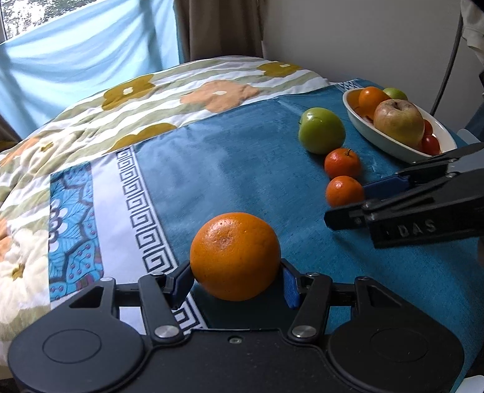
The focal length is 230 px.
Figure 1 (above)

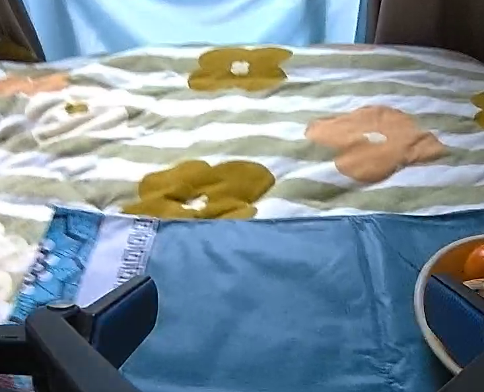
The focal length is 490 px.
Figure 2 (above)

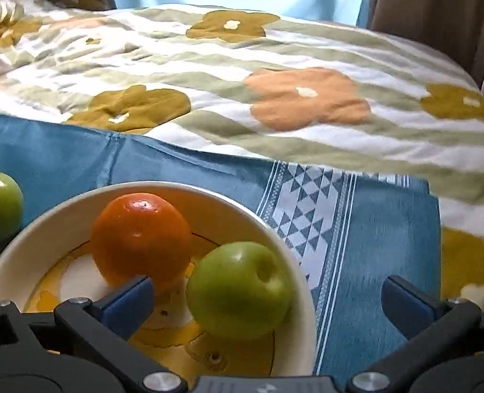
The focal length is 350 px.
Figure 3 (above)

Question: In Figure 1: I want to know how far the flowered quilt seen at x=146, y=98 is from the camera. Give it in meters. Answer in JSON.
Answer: {"result_m": 0.851}

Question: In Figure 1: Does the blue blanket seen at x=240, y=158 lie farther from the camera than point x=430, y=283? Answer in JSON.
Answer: {"result": true}

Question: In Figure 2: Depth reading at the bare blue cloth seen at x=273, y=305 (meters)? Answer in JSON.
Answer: {"result_m": 0.463}

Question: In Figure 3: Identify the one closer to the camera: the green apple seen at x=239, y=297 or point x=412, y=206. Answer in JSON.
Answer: {"result": "green apple seen at x=239, y=297"}

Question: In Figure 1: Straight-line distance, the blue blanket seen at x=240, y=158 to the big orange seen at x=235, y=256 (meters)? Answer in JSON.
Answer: {"result_m": 0.157}

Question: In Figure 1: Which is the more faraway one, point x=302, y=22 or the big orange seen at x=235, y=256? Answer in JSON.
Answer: {"result": "point x=302, y=22"}

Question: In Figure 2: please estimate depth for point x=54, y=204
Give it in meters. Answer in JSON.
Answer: {"result_m": 0.943}

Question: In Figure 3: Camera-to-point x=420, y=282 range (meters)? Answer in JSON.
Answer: {"result_m": 0.216}

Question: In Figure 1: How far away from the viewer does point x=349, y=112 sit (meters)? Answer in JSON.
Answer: {"result_m": 0.279}

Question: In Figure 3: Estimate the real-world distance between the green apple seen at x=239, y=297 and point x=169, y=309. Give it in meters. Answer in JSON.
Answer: {"result_m": 0.063}

